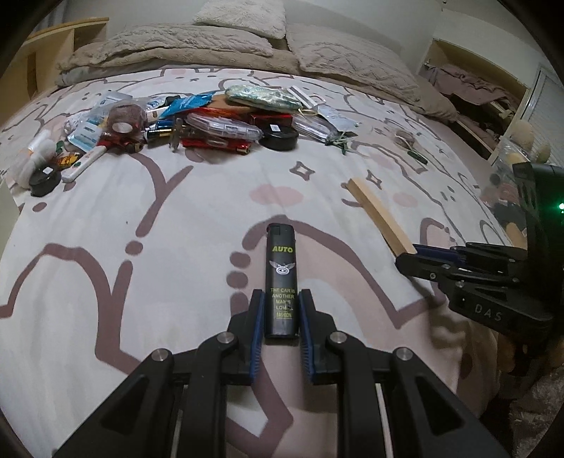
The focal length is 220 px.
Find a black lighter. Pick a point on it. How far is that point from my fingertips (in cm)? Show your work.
Where the fingertips would meet: pixel (279, 298), depth ≈ 13.1 cm
Black lighter: pixel (281, 314), depth ≈ 11.3 cm
Ahead = object depth - fingertip depth = 11.3 - 13.1 = -1.8 cm
Right of the fingertips ≈ 0.1 cm
Down from the fingertips ≈ 0.4 cm
Straight-line distance = sqrt(ahead^2 + right^2 + down^2) = sqrt((-1.8)^2 + 0.1^2 + 0.4^2) = 1.8 cm
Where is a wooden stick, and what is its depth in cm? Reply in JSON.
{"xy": [394, 236], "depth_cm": 17.4}
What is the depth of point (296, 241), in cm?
15.7
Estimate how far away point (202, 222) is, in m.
0.151
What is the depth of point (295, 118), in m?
0.273
